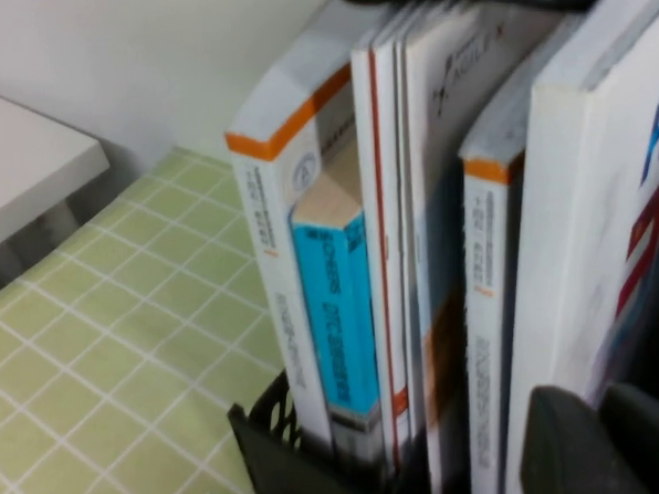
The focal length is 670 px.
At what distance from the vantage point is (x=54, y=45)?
0.759 m

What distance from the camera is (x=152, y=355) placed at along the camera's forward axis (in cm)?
52.7

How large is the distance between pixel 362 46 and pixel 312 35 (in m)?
0.073

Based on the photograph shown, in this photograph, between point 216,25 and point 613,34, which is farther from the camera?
point 216,25

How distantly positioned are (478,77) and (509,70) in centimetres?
2.3

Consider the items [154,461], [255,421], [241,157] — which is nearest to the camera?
[241,157]

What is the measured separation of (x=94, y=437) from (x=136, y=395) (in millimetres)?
41

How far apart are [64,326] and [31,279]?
0.083 metres

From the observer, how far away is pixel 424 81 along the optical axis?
206 mm

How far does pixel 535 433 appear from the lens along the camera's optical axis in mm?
108

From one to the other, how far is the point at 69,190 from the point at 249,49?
13.20 inches

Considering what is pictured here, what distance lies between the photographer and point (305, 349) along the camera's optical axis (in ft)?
0.963

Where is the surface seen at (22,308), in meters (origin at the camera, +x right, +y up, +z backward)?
(-0.270, -0.055, -0.586)

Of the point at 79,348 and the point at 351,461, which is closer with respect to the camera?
the point at 351,461

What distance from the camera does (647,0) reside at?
0.181 meters

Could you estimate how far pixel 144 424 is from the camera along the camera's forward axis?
0.477 metres

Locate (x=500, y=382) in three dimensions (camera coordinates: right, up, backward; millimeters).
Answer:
(65, -52, -256)

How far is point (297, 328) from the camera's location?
0.285 m

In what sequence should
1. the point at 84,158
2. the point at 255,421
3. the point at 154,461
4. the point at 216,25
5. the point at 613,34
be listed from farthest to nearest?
the point at 84,158 > the point at 216,25 > the point at 154,461 > the point at 255,421 > the point at 613,34

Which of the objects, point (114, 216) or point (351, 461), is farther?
point (114, 216)

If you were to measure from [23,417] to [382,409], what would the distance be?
0.315 m

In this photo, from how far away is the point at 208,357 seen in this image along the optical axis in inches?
20.39

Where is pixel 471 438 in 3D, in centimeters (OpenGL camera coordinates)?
(6.1, -8.2, -29.0)
